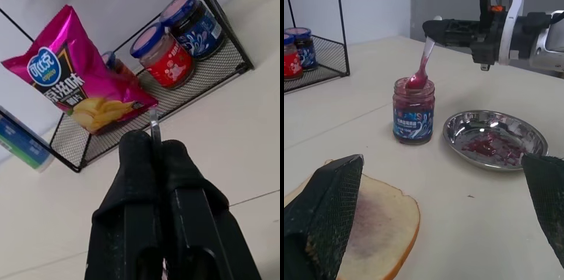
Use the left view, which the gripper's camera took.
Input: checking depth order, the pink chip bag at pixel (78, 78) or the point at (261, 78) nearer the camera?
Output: The point at (261, 78).
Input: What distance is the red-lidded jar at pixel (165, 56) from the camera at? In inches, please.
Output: 15 in.
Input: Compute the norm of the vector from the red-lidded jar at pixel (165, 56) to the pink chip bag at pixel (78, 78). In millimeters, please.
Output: 119 mm.
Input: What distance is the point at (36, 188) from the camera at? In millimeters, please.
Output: 548 mm.
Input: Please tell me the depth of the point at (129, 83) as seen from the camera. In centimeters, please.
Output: 41 cm.
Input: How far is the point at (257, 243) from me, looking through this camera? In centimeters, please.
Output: 20 cm.
